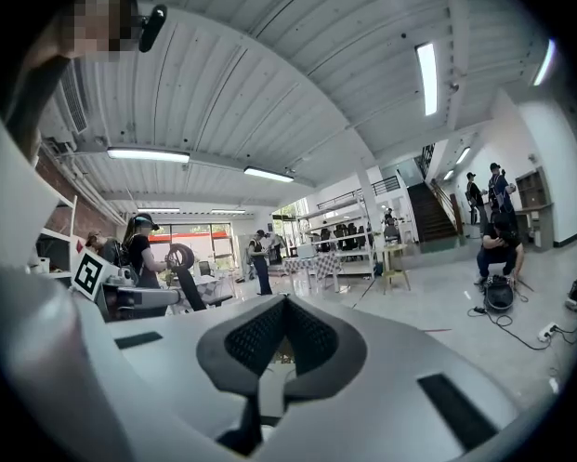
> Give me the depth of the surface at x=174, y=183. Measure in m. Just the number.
2.74
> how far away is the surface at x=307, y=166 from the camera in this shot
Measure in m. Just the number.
3.21
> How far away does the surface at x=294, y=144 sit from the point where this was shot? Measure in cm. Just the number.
237
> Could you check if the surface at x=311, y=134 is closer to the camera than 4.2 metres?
yes
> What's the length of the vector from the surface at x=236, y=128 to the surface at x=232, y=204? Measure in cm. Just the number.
284
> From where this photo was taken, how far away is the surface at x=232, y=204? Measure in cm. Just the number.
433
